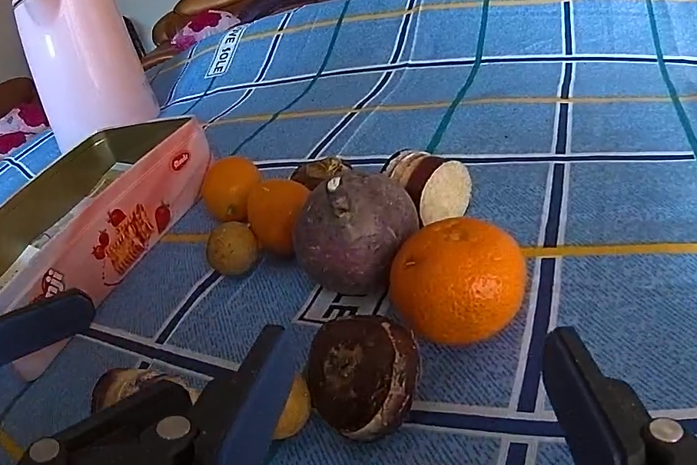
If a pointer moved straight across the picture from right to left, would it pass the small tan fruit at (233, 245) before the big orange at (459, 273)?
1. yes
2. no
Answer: 2
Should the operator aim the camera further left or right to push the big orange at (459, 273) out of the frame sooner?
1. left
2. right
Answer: 1
